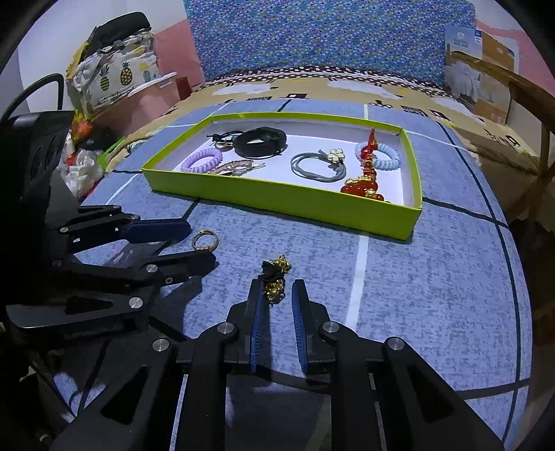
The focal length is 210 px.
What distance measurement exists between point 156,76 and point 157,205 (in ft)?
3.845

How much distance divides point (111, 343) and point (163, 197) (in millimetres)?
162

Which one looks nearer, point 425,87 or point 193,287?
point 193,287

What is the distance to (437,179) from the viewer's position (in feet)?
0.596

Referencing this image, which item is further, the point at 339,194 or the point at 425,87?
the point at 425,87

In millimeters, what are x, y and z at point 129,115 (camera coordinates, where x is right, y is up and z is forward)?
(-786, 628, 814)

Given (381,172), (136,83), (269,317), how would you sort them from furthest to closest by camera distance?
1. (136,83)
2. (381,172)
3. (269,317)

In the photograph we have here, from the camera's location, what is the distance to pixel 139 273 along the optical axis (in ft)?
0.314

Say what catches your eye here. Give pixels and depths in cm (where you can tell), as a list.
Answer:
- floral cloth (329,38)
- black-gold charm (274,278): 12.9 cm
- bed (433,278): 11.8 cm
- pineapple-print bag (114,76)

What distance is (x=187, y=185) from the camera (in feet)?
0.626

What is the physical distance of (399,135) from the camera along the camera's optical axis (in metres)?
0.207

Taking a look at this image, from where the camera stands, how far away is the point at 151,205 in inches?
8.19

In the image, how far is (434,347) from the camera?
8.8cm

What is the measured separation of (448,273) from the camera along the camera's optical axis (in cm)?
11.7

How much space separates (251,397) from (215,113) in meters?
0.479

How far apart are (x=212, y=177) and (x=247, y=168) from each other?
6.0 centimetres

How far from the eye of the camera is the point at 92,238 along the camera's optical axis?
113mm

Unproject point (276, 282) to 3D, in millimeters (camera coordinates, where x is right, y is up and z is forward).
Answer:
(0, -30, 129)
